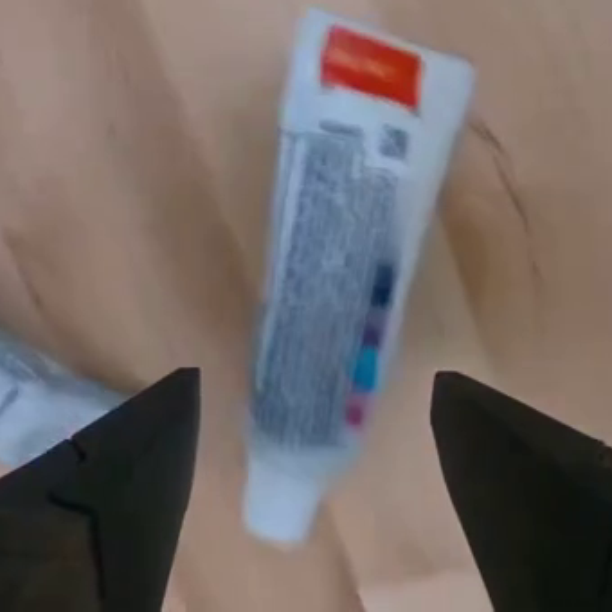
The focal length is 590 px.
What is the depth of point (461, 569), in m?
0.139
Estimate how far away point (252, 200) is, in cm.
12.2
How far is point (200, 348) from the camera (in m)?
0.133
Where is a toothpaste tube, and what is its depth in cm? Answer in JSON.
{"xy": [332, 261], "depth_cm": 10.5}
